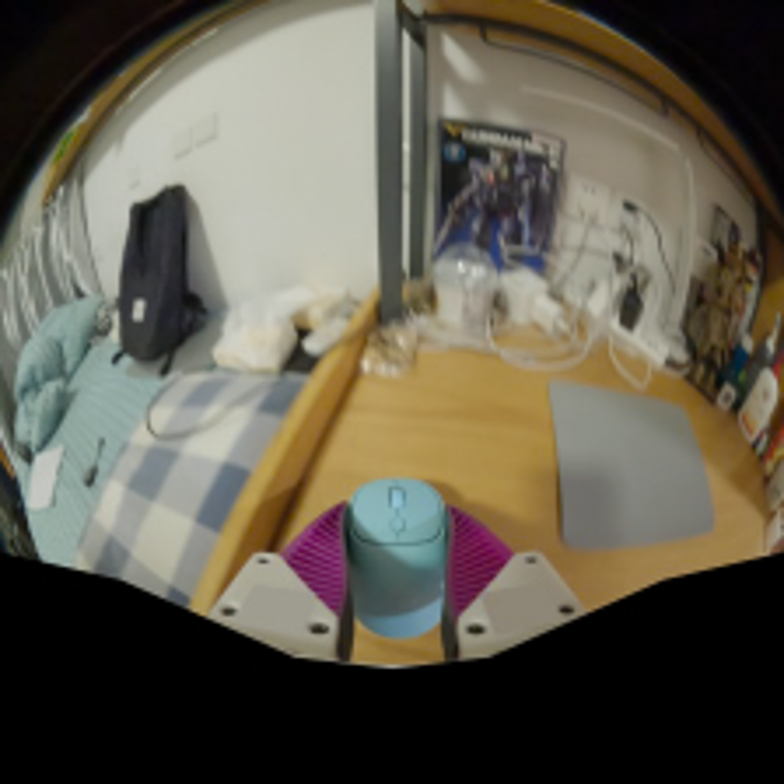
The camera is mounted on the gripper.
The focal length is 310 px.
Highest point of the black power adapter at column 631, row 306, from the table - 10.3 centimeters.
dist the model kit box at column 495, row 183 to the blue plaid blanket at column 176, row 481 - 58.0 centimeters.
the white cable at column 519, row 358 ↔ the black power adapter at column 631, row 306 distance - 22.0 centimeters.
